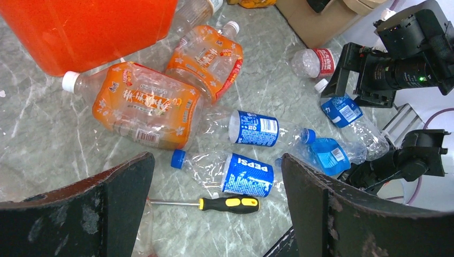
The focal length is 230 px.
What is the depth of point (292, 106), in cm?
52.3
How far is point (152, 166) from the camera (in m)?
0.145
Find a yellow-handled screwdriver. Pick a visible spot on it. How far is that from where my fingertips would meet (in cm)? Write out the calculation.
Where the fingertips would meet: pixel (216, 157), depth ≈ 14.9 cm
Yellow-handled screwdriver: pixel (240, 204), depth ≈ 37.5 cm
Forward = object depth - fingertip depth = 37.5 - 14.9 = 22.6 cm
Right of the fingertips ≈ 2.9 cm
Down from the fingertips ≈ 10.4 cm
Total distance = √(forward² + right² + down²) = √(22.6² + 2.9² + 10.4²) = 25.0 cm
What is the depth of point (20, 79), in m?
0.346
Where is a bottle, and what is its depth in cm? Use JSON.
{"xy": [341, 109], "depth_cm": 50.6}
